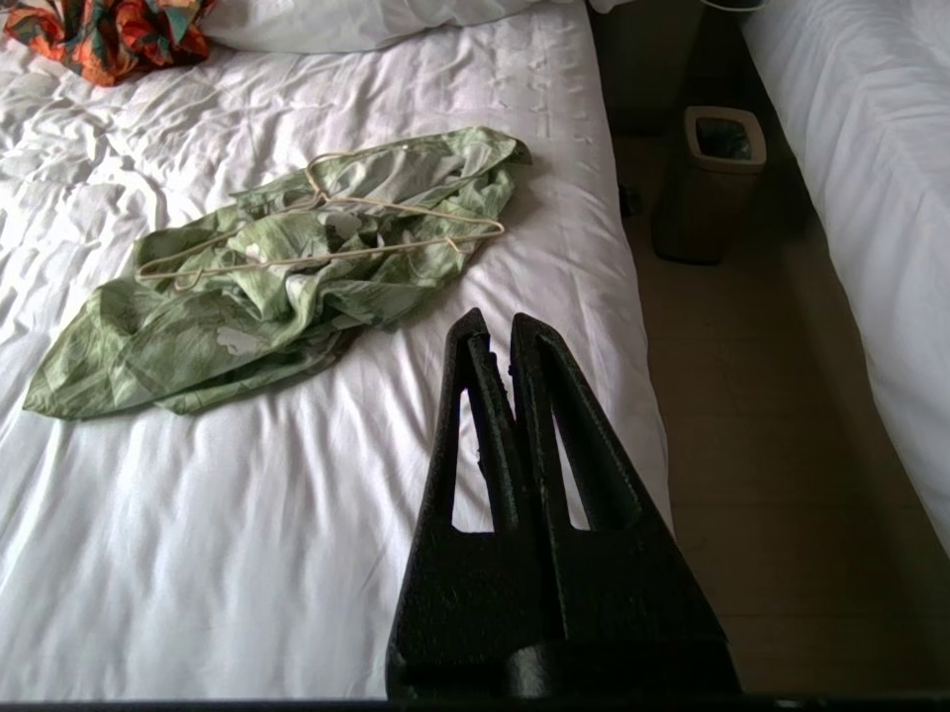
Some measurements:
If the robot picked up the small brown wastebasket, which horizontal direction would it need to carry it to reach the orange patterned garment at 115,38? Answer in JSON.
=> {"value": "left"}
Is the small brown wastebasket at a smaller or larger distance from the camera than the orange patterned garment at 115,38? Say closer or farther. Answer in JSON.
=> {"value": "farther"}
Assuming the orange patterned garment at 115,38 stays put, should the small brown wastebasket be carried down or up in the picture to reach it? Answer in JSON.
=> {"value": "up"}
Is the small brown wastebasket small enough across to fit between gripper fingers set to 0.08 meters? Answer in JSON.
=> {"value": false}
